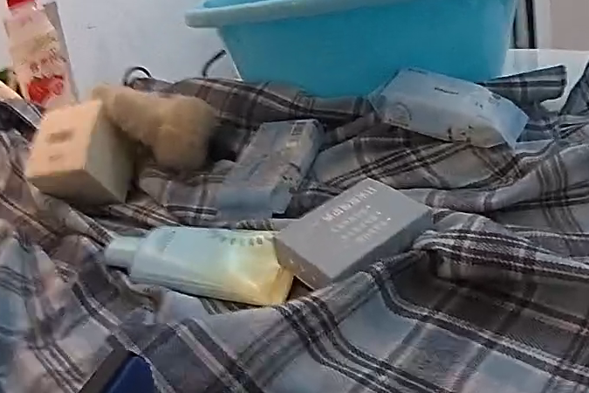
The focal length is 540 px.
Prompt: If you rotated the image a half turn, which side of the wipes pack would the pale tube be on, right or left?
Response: Right

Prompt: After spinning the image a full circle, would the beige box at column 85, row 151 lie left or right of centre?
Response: Left

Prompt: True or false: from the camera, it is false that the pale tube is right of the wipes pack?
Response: True

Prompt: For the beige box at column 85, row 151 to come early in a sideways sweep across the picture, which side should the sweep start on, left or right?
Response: Left

